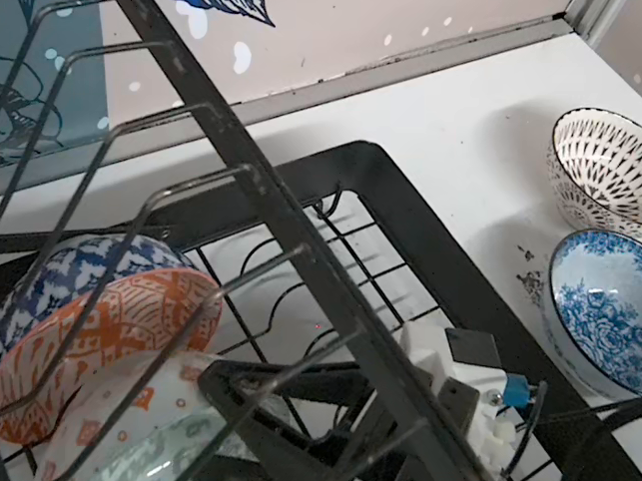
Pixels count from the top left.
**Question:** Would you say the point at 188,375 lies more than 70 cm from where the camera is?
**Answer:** No

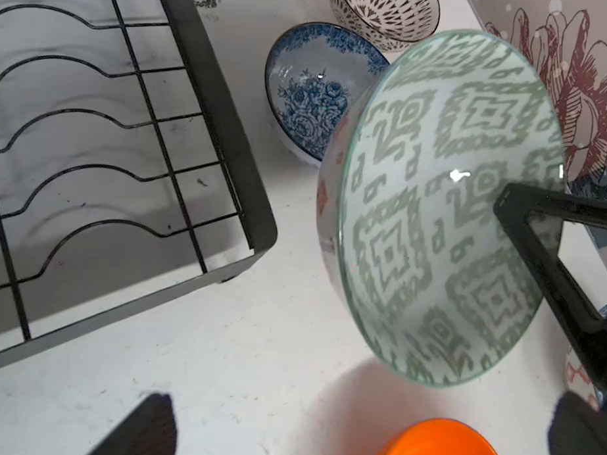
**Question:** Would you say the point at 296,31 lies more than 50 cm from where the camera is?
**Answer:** No

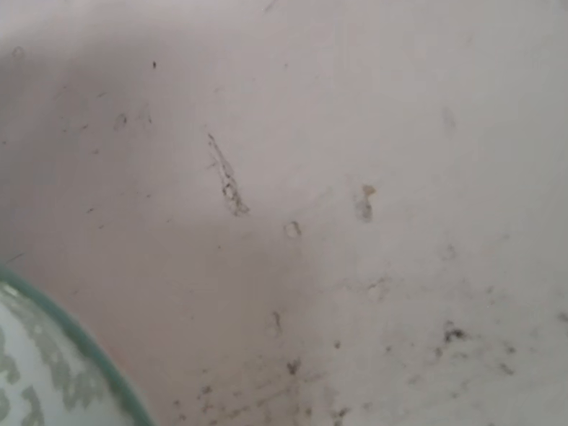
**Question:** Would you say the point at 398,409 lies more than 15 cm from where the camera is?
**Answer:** No

